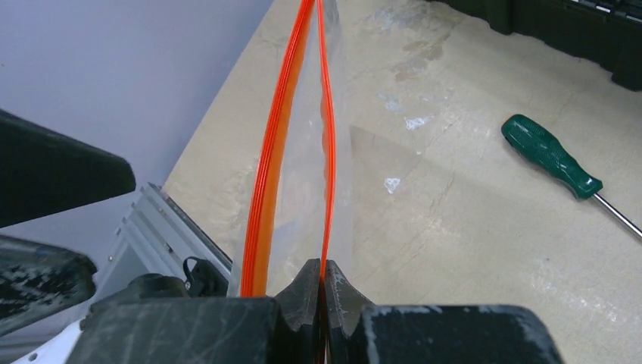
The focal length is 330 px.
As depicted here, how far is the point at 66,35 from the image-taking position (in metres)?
0.38

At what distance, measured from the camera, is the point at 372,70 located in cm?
39.1

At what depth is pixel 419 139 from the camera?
340 millimetres

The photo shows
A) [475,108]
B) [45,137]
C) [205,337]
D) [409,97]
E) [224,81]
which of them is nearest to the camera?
[205,337]

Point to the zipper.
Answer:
(328, 151)

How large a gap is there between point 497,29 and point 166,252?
49.6 centimetres

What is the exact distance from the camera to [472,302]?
0.907 ft

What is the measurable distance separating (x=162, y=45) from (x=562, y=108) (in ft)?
1.59

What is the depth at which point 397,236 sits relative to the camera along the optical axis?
323 millimetres

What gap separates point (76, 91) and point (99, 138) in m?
0.07

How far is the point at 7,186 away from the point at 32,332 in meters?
0.54

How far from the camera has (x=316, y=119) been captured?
0.42 metres

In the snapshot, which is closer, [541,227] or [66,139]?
[66,139]

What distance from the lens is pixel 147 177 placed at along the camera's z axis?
1.735 ft

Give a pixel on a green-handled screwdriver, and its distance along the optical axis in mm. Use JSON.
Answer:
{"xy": [549, 155], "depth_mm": 259}

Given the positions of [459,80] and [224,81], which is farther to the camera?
[224,81]

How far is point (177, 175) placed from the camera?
0.52 meters

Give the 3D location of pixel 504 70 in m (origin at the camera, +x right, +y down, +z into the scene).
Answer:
(0.173, -0.112, 0.316)

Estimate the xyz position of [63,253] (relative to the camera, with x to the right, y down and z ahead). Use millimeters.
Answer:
(-67, 17, 83)
